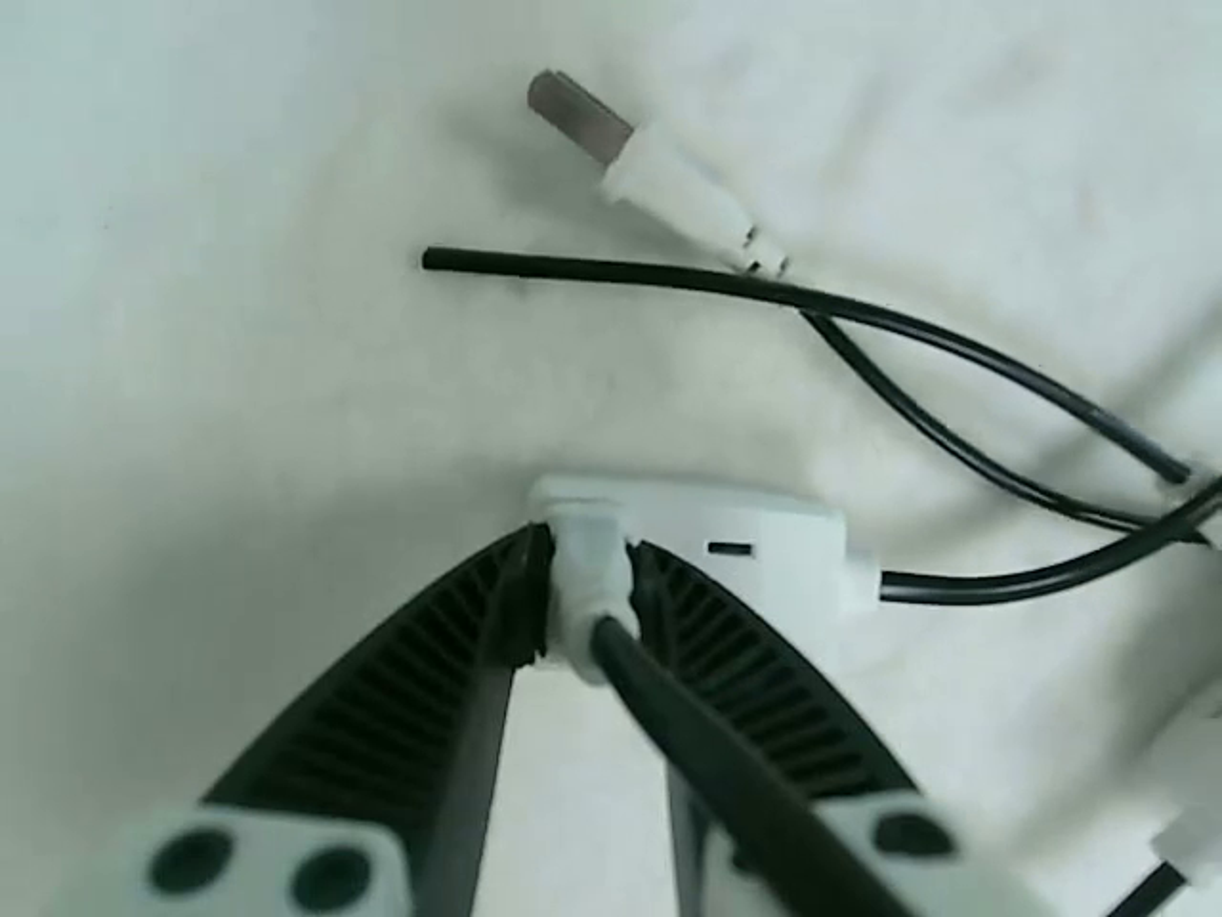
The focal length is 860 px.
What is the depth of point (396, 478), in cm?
16.1
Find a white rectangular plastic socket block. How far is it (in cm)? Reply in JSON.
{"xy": [736, 545], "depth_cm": 15.8}
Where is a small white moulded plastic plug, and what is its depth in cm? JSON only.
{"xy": [585, 608], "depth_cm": 11.9}
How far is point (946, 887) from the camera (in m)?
0.072
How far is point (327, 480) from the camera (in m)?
0.160
